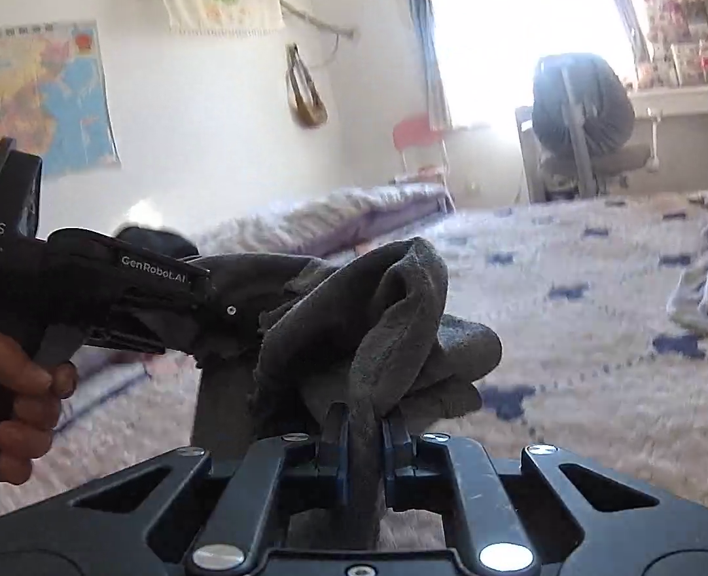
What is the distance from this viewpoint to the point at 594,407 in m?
0.369

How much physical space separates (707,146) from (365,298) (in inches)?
102.65

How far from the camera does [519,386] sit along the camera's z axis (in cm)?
44.1

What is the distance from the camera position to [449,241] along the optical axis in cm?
107.9

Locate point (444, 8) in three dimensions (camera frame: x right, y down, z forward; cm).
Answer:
(54.0, -170.2, 260.2)

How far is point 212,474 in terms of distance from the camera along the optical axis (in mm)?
88

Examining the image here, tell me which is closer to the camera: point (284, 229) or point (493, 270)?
point (493, 270)

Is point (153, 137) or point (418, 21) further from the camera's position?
point (418, 21)

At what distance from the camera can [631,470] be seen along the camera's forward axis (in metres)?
0.284

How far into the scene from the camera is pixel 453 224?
50.05 inches

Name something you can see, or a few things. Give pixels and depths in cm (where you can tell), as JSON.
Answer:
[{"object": "rolled purple blanket", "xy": [337, 219], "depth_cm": 119.2}, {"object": "desk chair", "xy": [584, 113], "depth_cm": 150.1}, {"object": "bed", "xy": [657, 363], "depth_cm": 40.4}, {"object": "grey garment", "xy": [389, 323]}]

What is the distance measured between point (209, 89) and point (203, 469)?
2.673m

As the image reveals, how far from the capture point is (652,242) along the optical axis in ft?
2.474

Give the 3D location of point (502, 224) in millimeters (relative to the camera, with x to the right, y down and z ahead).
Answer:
(354, -153, 1128)

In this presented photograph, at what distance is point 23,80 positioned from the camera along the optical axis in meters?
1.621

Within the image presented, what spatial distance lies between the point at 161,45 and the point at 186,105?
0.354 metres

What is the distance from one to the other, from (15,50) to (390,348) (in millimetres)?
2314

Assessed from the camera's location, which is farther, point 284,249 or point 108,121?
point 108,121
